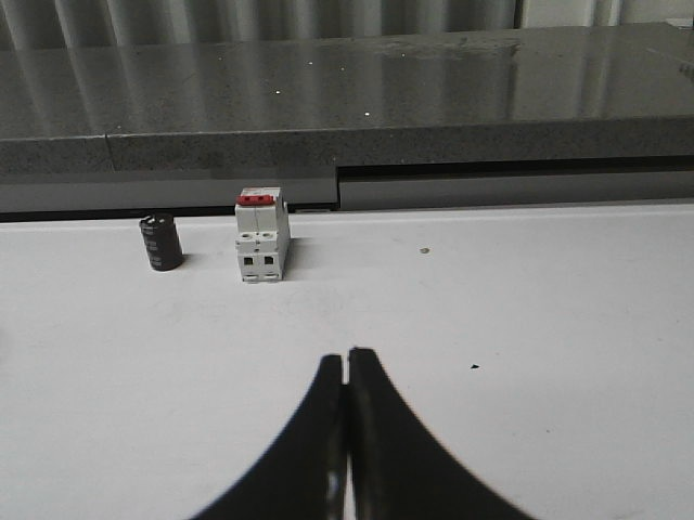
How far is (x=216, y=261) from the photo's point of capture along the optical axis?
507 millimetres

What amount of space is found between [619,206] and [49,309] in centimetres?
55.5

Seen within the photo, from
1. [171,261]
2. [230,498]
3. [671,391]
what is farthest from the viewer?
[171,261]

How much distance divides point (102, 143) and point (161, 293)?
0.581 feet

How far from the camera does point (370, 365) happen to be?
10.5 centimetres

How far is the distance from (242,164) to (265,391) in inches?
10.32

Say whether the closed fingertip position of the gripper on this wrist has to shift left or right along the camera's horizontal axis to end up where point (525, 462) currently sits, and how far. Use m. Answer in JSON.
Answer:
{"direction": "right", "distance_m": 0.098}

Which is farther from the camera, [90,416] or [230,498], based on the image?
[90,416]

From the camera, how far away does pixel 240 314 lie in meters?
0.432

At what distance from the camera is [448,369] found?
364mm

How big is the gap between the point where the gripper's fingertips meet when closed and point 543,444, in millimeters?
236

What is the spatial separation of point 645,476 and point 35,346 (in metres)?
0.417

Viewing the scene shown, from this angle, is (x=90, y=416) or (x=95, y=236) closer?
(x=90, y=416)

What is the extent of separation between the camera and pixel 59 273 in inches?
19.80

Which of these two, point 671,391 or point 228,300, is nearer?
point 671,391

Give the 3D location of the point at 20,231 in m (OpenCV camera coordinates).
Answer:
(-0.350, -0.017, 0.583)

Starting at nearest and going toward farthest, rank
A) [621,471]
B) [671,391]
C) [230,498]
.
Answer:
[230,498]
[621,471]
[671,391]

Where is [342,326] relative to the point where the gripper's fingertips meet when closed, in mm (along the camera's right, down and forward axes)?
(-4, 29, 295)

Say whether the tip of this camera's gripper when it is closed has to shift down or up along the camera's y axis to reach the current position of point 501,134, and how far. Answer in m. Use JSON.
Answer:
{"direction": "up", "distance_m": 0.140}

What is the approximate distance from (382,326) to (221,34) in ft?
2.880

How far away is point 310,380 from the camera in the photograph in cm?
36.3

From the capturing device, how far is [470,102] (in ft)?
1.897

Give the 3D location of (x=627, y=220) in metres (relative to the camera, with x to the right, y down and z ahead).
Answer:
(0.283, -0.027, 0.537)

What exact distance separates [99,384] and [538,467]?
286 millimetres

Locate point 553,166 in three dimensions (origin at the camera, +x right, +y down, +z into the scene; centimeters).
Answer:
(22.1, -8.6, 56.6)

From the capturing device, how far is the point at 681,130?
50.7cm

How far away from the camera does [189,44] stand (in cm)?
100.4
